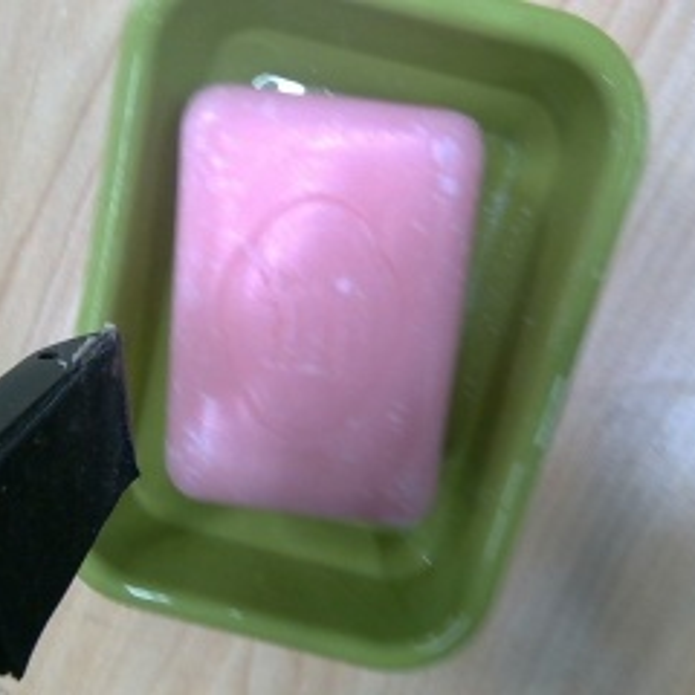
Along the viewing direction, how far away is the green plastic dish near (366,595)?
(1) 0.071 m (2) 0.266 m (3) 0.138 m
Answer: 3
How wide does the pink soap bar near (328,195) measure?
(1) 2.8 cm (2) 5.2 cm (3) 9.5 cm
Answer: 2
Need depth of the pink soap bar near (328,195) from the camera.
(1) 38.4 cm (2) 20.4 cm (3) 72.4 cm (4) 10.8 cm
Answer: 4
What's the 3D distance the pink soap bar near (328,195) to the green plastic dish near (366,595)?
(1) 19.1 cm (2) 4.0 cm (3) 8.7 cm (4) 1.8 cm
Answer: 3
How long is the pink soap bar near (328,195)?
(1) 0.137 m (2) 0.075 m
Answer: 2
